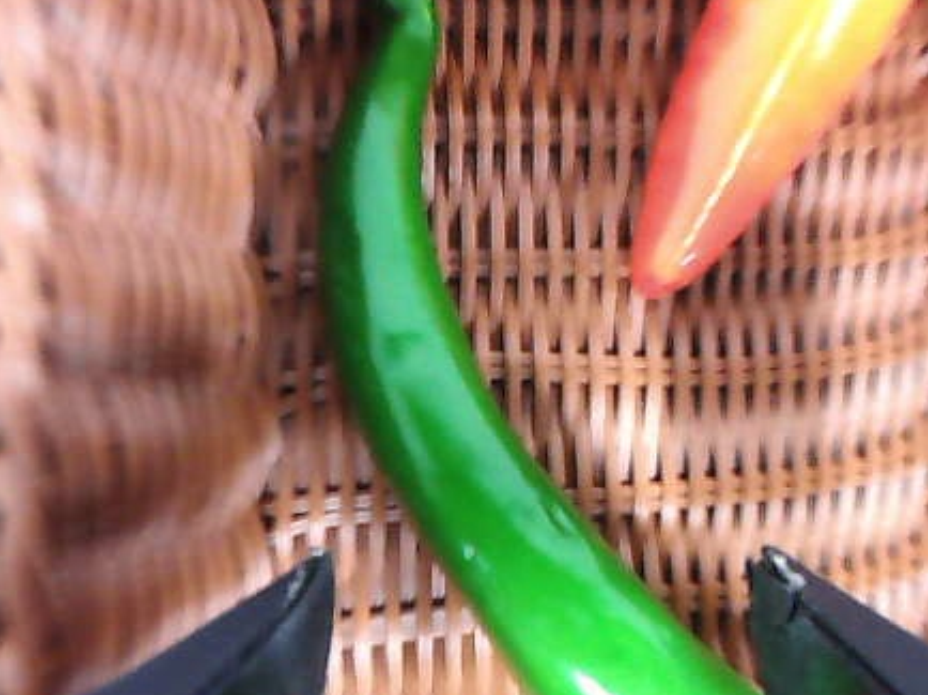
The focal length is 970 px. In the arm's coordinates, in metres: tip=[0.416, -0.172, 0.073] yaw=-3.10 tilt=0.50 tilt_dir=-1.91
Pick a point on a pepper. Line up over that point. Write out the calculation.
Pepper: at (490, 492)
Where the gripper would land: (519, 570)
Offset right in the picture ≈ -0.003 m
Offset up in the picture ≈ 0.012 m
Picture right, in the arm's axes = (cos(yaw), sin(yaw)) = (cos(-3.10), sin(-3.10)) = (-0.999, -0.042)
Picture up, in the arm's axes = (-sin(yaw), cos(yaw)) = (0.042, -0.999)
Move = offset right · picture right + offset up · picture up = -0.003 · (-0.999, -0.042) + 0.012 · (0.042, -0.999) = (0.004, -0.012) m
Target = tip + move = (0.416, -0.172) + (0.004, -0.012) = (0.420, -0.184) m
Length of the move = √(0.004² + (-0.012)²) = 0.013 m
Already lined up (within 0.02 m)? 0.013 < 0.02, so yes
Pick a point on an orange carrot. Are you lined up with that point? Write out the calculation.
Orange carrot: at (787, 54)
Where the gripper would land: (519, 570)
Offset right in the picture ≈ 0.047 m
Offset up in the picture ≈ 0.086 m
Picture right, in the arm's axes = (cos(yaw), sin(yaw)) = (cos(-3.10), sin(-3.10)) = (-0.999, -0.042)
Picture up, in the arm's axes = (-sin(yaw), cos(yaw)) = (0.042, -0.999)
Move = offset right · picture right + offset up · picture up = 0.047 · (-0.999, -0.042) + 0.086 · (0.042, -0.999) = (-0.043, -0.088) m
Target = tip + move = (0.416, -0.172) + (-0.043, -0.088) = (0.373, -0.260) m
Length of the move = √((-0.043)² + (-0.088)²) = 0.098 m
Lined up (within 0.02 m)? 0.098 ≥ 0.02, so no
